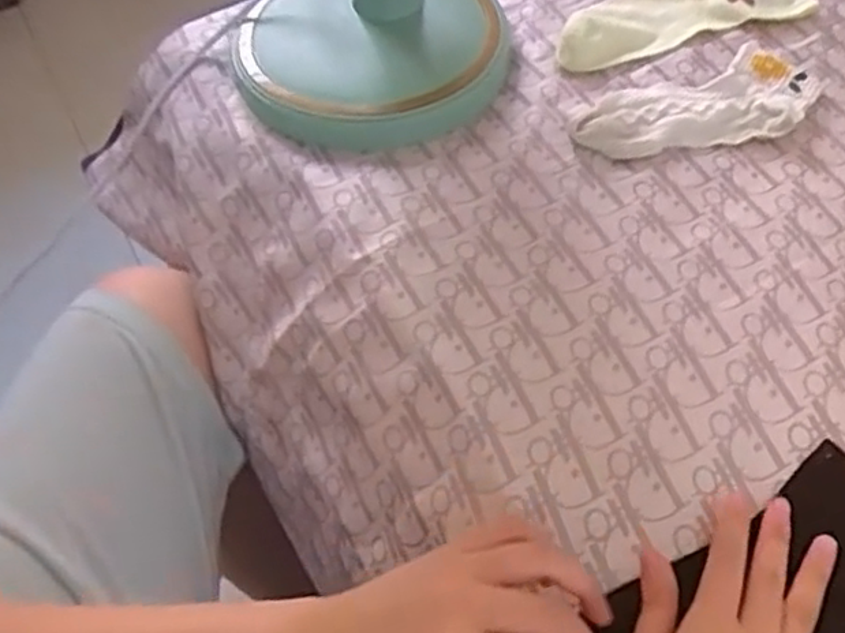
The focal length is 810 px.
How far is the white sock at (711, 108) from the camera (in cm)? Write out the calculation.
Edges: (586, 149), (808, 71)
Physical span ≈ 17.8 cm
Apparent span = sqrt((808 - 586)^2 + (149 - 71)^2) = 235 px
Distance = focal length * physical span / apparent span = 810 * 17.8 / 235 = 61.4 cm
